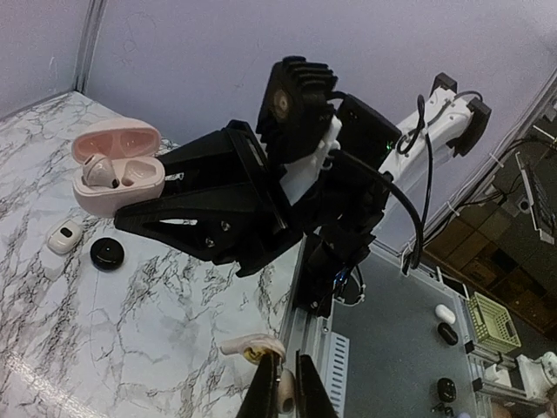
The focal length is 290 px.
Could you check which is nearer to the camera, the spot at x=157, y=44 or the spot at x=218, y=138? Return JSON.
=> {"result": "spot at x=218, y=138"}
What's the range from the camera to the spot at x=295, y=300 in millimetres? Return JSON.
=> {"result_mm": 473}
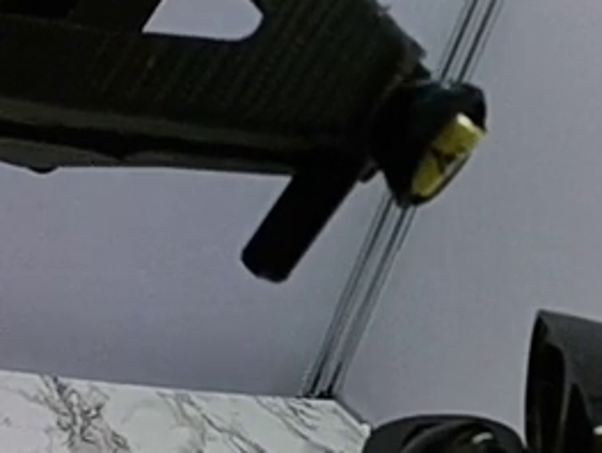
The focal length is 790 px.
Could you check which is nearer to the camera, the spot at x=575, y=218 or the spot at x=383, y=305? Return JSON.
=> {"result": "spot at x=575, y=218"}
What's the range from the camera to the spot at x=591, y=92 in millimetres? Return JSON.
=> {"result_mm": 781}
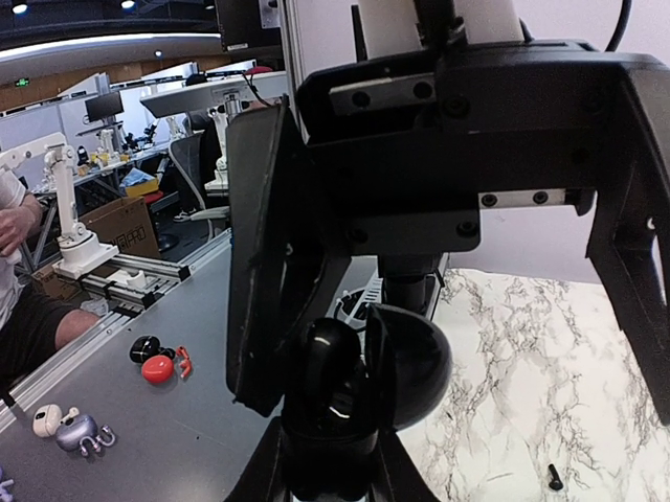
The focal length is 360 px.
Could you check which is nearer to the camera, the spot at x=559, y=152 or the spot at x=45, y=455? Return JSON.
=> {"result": "spot at x=559, y=152"}
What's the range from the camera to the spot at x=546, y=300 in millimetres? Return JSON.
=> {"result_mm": 524}
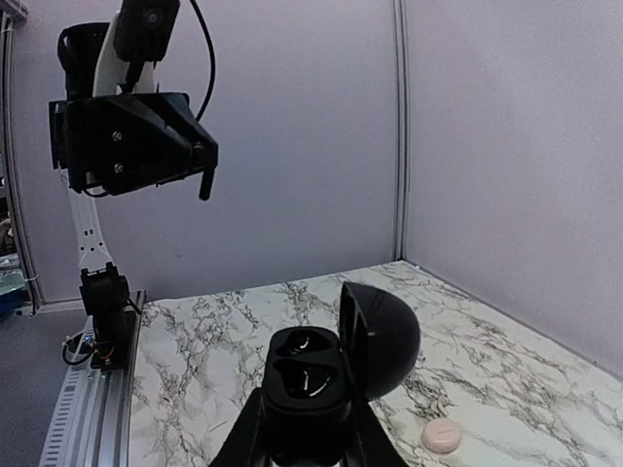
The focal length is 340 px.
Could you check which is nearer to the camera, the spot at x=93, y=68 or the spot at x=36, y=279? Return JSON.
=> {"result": "spot at x=93, y=68"}
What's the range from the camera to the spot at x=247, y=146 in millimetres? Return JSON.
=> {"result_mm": 779}
